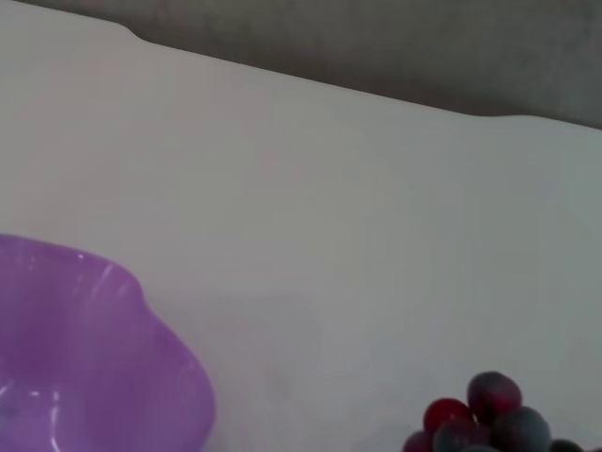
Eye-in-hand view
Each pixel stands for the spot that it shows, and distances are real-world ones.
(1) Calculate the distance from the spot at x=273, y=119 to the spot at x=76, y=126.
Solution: 14.7 cm
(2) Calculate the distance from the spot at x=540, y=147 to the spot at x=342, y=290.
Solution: 23.2 cm
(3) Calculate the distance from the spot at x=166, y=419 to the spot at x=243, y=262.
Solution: 13.0 cm
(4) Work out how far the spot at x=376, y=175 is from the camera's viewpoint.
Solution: 40.3 cm
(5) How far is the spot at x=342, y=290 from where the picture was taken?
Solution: 31.2 cm
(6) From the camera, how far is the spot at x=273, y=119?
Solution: 45.6 cm
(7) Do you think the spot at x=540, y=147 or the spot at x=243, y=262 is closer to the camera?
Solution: the spot at x=243, y=262
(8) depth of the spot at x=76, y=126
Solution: 42.9 cm
